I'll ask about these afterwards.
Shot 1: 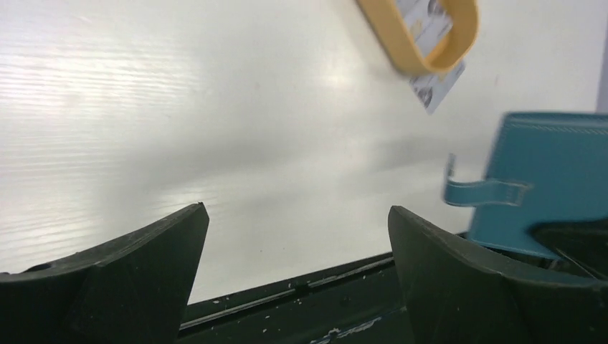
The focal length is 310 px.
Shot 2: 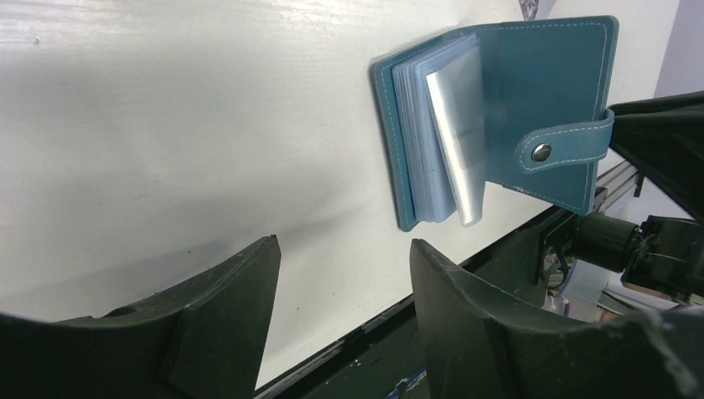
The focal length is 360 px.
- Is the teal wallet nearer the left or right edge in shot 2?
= right
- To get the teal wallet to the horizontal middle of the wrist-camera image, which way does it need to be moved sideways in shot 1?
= left
